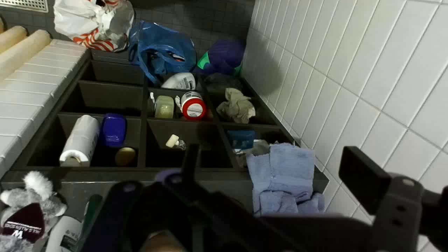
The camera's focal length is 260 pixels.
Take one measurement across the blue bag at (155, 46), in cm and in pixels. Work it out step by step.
Physical size ≈ 31.2 cm
Endpoints: (135, 25), (181, 72)
Size in pixels = √((181 - 135)² + (72 - 25)²) = 66 px
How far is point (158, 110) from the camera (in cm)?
96.1
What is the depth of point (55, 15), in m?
1.09
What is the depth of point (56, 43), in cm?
116.3
